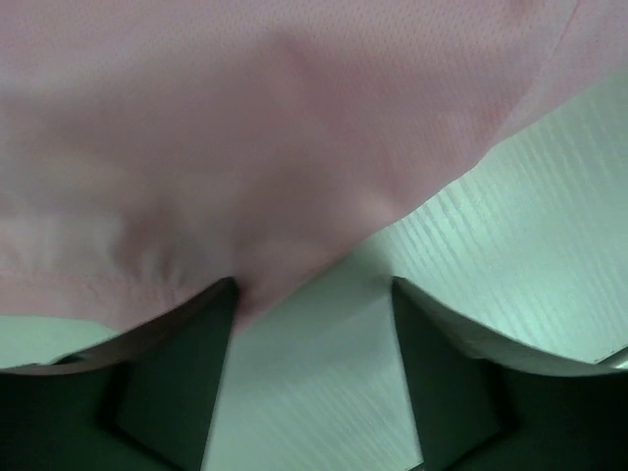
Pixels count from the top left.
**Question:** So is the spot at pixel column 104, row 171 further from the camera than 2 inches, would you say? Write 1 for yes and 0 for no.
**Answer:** 1

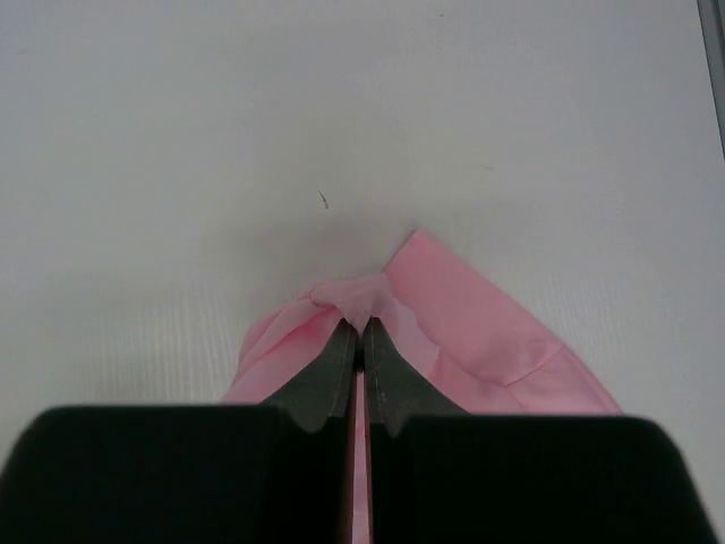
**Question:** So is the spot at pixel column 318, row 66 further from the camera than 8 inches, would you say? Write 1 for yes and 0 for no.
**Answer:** 1

